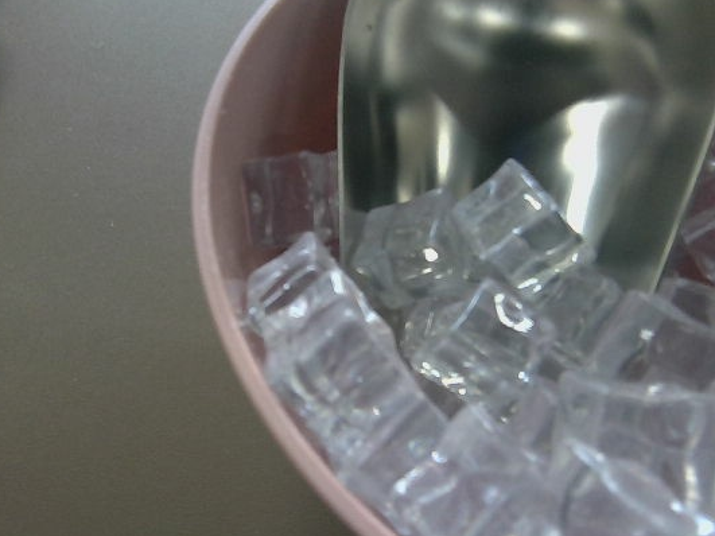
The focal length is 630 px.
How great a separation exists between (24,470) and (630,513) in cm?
17.4

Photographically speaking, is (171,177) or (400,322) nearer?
(400,322)

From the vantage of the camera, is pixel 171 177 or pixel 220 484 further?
pixel 171 177

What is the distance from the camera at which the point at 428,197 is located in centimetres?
17.1

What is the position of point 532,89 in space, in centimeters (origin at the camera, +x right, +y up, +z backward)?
(4.7, 4.8, -17.2)

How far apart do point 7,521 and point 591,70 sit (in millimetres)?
215

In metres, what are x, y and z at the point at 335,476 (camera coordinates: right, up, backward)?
(-0.004, -0.039, -0.116)

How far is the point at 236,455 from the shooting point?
0.197m

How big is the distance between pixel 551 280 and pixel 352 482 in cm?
8.2

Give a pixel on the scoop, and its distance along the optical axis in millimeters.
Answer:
[529,112], 173 millimeters

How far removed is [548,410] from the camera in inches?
5.88

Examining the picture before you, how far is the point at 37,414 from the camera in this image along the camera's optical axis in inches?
7.88

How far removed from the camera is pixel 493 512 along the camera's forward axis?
4.91 inches

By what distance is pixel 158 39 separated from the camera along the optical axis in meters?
0.281

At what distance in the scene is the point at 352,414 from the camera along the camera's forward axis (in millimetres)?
131

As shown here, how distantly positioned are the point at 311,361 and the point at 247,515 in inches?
3.25

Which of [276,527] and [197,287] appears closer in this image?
[276,527]

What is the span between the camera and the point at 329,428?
12.7 centimetres
